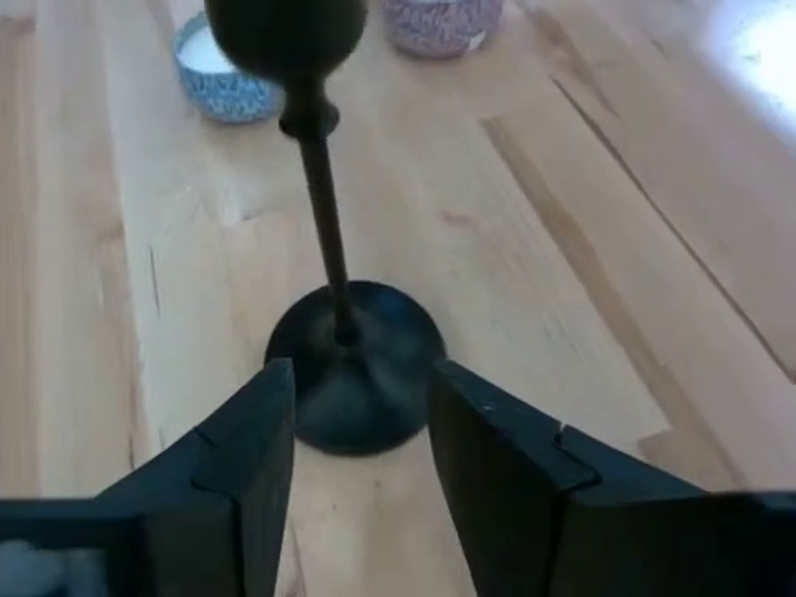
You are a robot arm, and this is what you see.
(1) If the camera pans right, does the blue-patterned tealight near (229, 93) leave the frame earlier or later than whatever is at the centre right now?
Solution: Earlier
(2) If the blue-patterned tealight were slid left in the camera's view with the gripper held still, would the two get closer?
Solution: No
